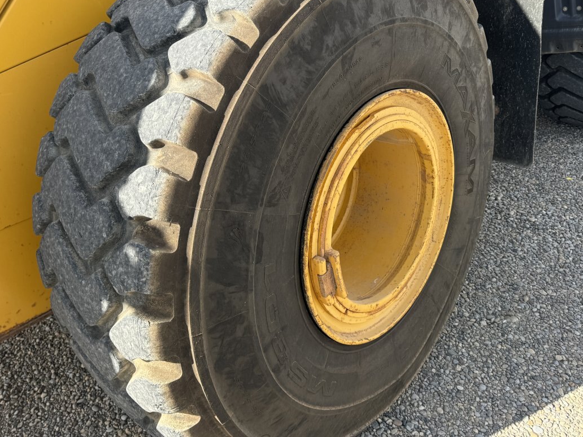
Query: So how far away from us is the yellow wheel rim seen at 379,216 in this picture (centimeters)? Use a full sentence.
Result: The yellow wheel rim seen at 379,216 lies at roughly 232.2 cm from the camera.
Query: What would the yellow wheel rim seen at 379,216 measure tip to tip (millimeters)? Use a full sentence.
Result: The actual length of the yellow wheel rim seen at 379,216 is close to 689 mm.
